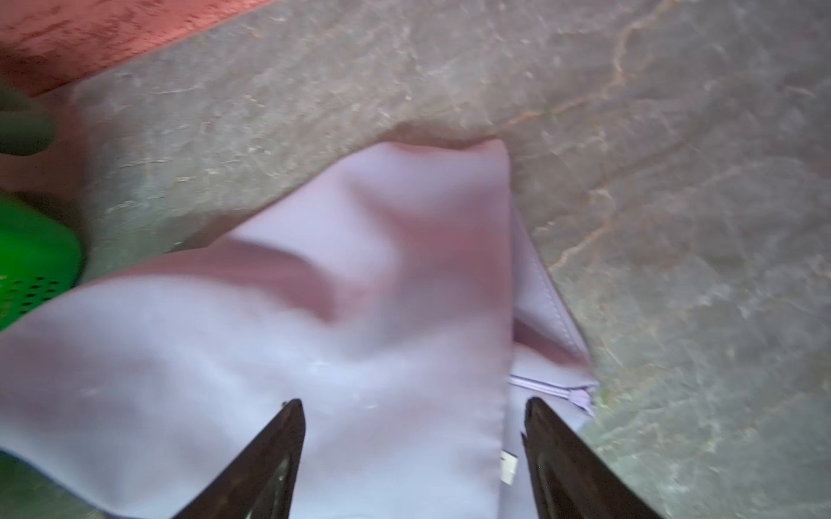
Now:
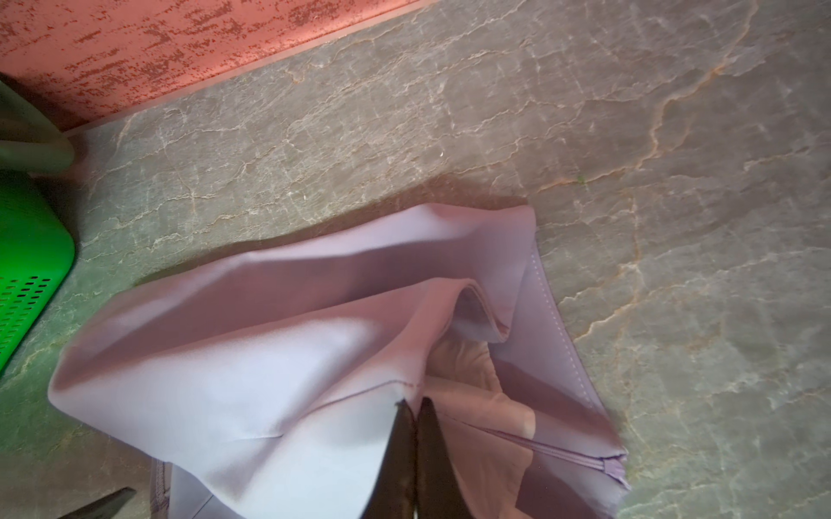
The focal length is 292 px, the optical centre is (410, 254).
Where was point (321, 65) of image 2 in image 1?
[282, 19]
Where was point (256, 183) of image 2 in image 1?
[215, 141]
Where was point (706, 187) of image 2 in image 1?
[670, 108]
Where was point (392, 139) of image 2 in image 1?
[357, 87]
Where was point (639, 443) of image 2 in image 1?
[617, 366]
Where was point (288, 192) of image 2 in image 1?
[250, 148]
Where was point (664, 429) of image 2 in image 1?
[640, 350]
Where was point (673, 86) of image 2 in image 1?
[633, 15]
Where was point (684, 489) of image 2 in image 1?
[662, 408]
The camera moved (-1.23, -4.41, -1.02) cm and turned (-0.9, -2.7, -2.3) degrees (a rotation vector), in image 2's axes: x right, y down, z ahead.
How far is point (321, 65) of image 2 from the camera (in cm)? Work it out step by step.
Match in image 1: (282, 19)
Lens distortion: small, but non-square pixels can throw off triangulation
Depth ≈ 29.6 cm
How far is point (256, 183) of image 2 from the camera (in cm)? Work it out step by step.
Match in image 1: (215, 141)
Lens distortion: small, but non-square pixels can throw off triangulation
Depth ≈ 29.3 cm
